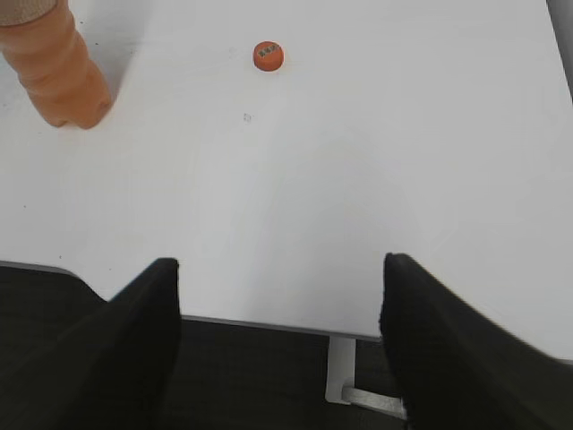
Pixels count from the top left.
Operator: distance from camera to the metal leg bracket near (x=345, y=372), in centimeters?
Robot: ~97.2 centimeters
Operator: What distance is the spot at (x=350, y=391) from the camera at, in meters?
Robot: ~0.953 meters
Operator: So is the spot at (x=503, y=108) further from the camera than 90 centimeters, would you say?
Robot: no
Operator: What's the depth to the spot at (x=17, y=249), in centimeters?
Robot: ~34.5 centimeters
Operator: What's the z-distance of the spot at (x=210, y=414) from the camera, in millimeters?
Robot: ~955 millimeters
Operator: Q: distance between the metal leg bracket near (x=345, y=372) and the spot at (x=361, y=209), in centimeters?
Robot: ~69.7 centimeters
